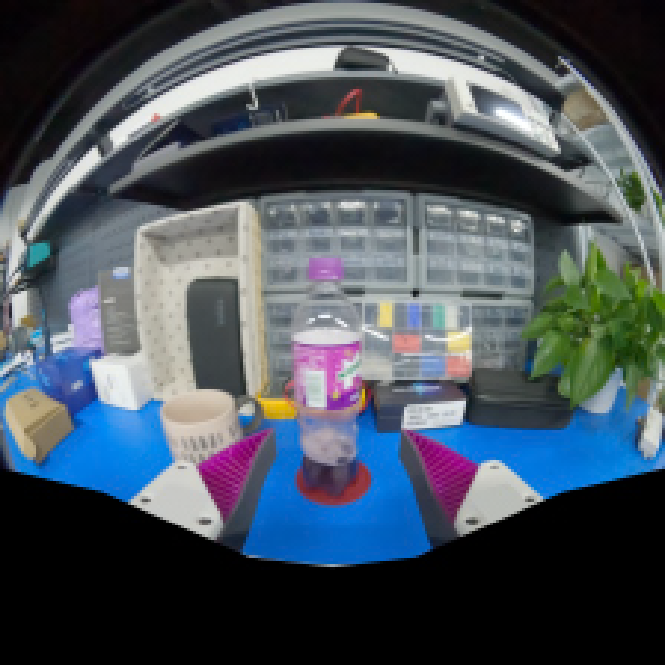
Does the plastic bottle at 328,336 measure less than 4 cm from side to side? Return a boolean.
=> False
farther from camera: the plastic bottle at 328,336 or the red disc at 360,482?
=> The red disc.
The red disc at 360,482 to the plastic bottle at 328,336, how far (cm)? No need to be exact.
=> ~18 cm.
